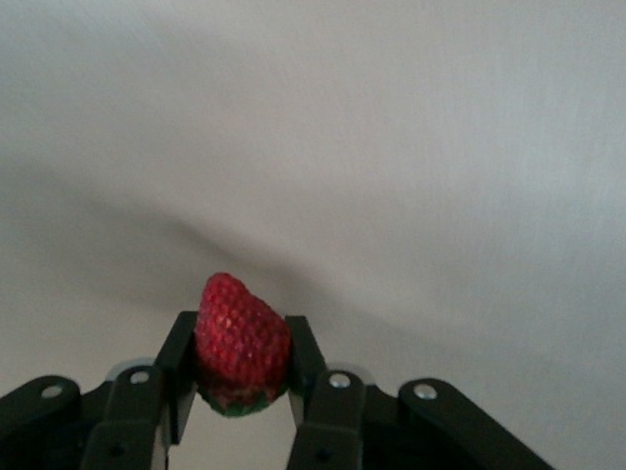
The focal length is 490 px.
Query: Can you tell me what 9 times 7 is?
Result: 63
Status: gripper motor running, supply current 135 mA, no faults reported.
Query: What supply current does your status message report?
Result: The reported supply current is 135 mA.
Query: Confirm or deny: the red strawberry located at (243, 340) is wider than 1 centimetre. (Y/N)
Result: Y
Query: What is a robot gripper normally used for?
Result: Grasping and holding objects.
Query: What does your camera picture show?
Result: It shows a black two-fingered gripper holding a red strawberry against a plain, pale background.
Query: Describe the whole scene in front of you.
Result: A red strawberry is held between the two black fingers of my gripper, with its green leafy end pointing down. Behind it is a plain, pale greyish surface with soft shadows across it. Nothing else stands out in view.
